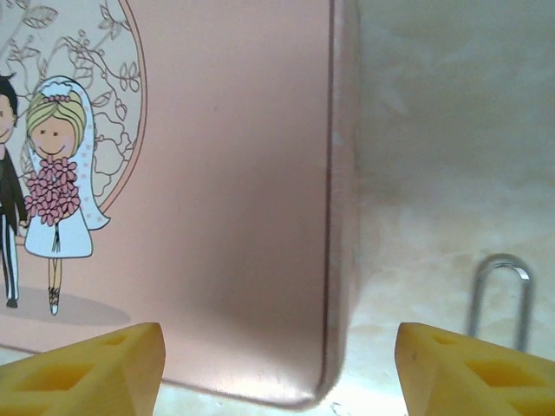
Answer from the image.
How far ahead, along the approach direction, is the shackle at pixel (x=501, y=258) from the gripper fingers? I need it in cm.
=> 6.4 cm
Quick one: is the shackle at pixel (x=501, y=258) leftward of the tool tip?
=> no
